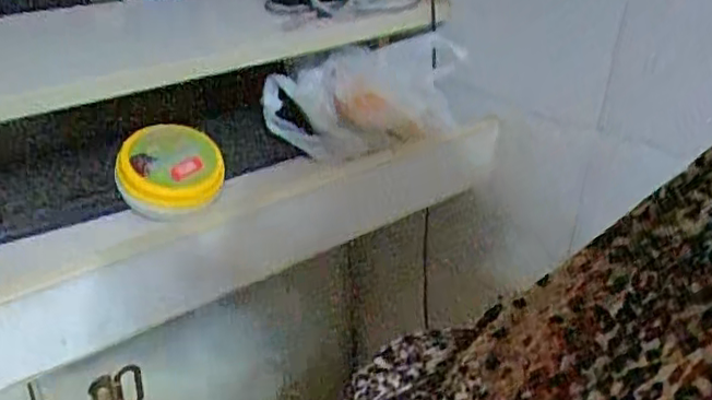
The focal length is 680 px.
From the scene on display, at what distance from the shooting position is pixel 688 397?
0.207 meters

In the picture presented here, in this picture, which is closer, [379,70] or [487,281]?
[379,70]

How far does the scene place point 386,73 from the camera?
0.682 meters

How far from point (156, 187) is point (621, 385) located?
435mm

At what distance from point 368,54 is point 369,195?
0.158 metres

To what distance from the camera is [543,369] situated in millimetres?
284

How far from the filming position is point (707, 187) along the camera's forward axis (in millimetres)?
260

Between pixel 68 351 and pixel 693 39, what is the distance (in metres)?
0.643

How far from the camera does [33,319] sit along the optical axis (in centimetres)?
45.0

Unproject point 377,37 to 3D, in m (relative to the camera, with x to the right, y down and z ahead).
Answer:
(0.023, -0.172, 0.726)

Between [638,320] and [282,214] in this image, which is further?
[282,214]

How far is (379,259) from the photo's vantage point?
86.4 cm

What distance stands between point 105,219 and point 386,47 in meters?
0.321

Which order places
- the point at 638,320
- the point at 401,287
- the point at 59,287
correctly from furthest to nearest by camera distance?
the point at 401,287 > the point at 59,287 > the point at 638,320

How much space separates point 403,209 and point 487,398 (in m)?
0.369

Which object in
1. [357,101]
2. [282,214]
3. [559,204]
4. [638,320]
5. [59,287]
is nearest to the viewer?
[638,320]

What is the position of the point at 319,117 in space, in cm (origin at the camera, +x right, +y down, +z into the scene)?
(-3.7, -8.3, 68.6)

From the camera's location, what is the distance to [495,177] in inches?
28.43

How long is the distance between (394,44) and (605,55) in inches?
8.31

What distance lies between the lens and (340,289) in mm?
874

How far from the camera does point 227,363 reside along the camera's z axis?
2.907 feet

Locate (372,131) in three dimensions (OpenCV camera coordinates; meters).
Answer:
(0.016, -0.065, 0.655)

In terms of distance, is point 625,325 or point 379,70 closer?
point 625,325
